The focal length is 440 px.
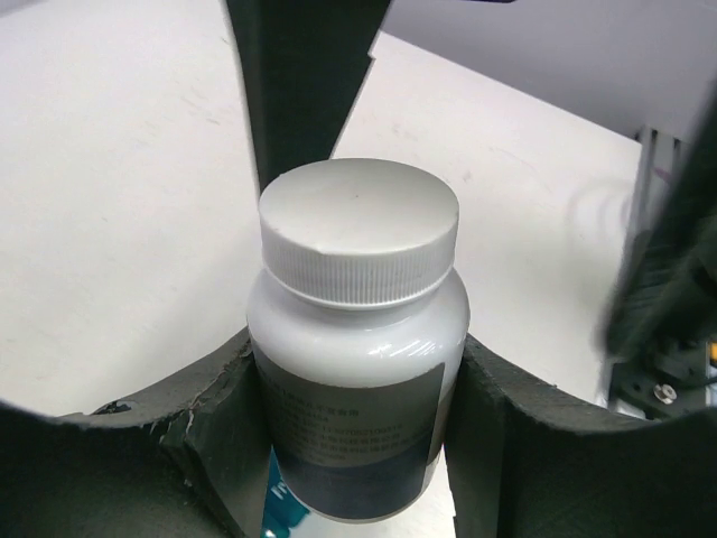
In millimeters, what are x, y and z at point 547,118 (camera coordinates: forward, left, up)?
(537, -232, 191)

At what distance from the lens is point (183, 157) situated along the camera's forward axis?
0.402 meters

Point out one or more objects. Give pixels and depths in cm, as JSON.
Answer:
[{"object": "white-capped bottle", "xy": [354, 336], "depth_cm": 8.2}]

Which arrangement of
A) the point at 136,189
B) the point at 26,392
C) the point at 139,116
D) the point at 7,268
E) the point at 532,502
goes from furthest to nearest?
the point at 139,116
the point at 136,189
the point at 7,268
the point at 26,392
the point at 532,502

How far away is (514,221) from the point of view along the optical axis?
0.424 meters

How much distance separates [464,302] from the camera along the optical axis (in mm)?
97

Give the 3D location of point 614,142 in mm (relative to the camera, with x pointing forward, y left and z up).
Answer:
(531, -312, 159)

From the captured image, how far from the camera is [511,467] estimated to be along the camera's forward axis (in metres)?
0.070

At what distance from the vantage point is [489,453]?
84 millimetres

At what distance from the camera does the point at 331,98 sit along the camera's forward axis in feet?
0.383

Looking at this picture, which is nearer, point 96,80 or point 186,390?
point 186,390

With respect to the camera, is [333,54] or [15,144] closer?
[333,54]

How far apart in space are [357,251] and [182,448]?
4.1 centimetres

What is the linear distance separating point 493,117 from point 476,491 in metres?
0.505

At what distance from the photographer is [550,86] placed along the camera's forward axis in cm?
59.0

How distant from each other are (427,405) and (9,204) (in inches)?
15.47

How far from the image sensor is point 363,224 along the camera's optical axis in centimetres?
7.8

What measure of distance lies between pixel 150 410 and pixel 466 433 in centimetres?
6.8
